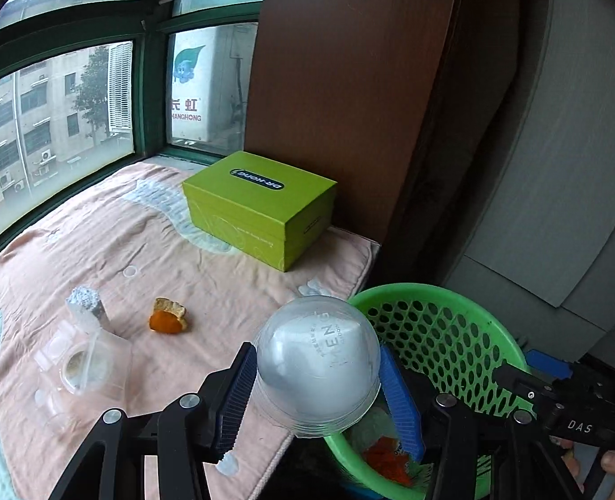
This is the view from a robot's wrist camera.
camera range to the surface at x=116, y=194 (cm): 53.5
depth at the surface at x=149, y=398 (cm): 21.9
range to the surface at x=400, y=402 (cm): 7.8
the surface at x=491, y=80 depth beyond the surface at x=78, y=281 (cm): 14.6
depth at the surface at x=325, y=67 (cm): 35.7
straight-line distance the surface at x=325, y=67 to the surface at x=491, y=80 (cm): 45.2
